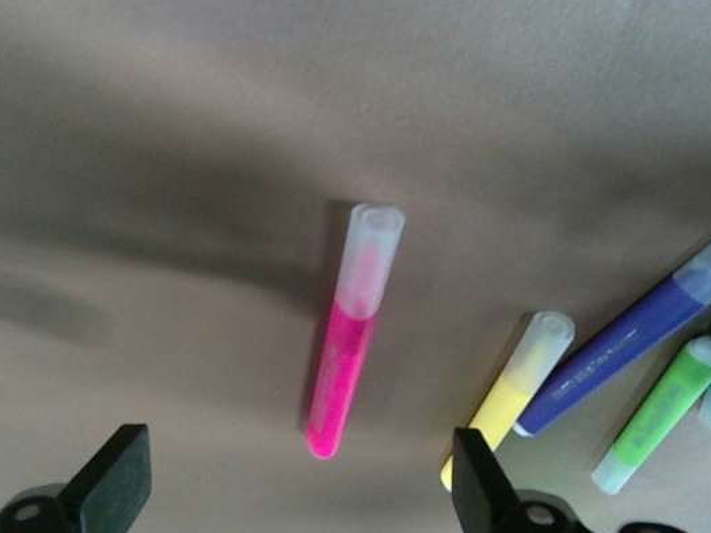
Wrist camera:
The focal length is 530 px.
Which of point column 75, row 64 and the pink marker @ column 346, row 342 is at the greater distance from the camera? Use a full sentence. Of point column 75, row 64 and the pink marker @ column 346, row 342, the more distant from the viewpoint is the pink marker @ column 346, row 342.
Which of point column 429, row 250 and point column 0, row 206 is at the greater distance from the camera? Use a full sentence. Of point column 429, row 250 and point column 0, row 206, the more distant from the viewpoint is point column 429, row 250.
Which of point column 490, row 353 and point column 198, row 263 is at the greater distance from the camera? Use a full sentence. Of point column 490, row 353 and point column 198, row 263, the more distant from the viewpoint is point column 490, row 353.
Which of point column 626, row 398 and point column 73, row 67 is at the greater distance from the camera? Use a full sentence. Of point column 626, row 398 and point column 73, row 67, the more distant from the viewpoint is point column 626, row 398.
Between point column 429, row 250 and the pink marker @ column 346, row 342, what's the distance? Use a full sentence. The 3D distance between point column 429, row 250 and the pink marker @ column 346, row 342 comes to 41 mm.
